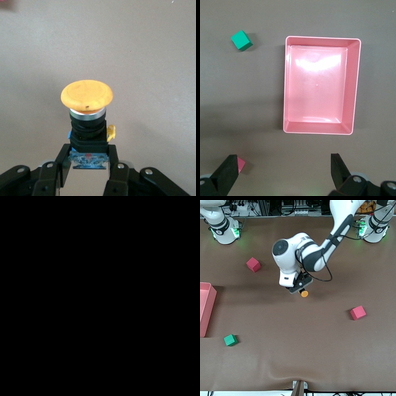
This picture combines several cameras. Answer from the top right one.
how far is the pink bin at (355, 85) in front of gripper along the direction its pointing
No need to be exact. 15 inches
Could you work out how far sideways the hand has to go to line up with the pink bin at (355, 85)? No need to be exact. right: 9 inches
